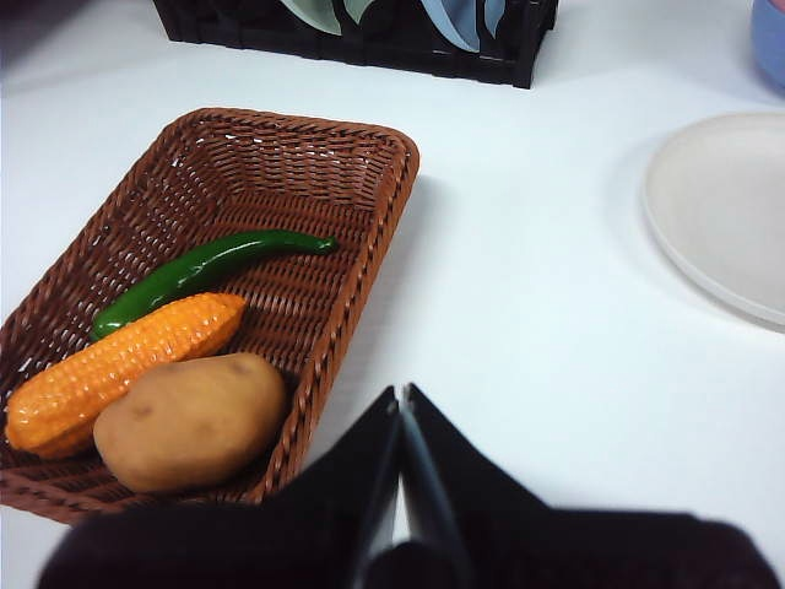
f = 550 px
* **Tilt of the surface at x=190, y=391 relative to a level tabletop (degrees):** 16 deg
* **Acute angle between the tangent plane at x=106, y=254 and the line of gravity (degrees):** 21 deg
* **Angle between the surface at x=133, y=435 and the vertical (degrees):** 75 deg
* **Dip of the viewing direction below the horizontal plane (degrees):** 53 deg
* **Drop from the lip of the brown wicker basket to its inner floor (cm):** 6cm
